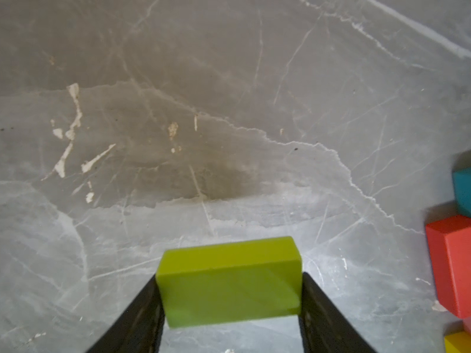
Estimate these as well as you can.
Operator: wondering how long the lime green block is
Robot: approximately 0.059 m
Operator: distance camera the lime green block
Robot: approximately 0.081 m
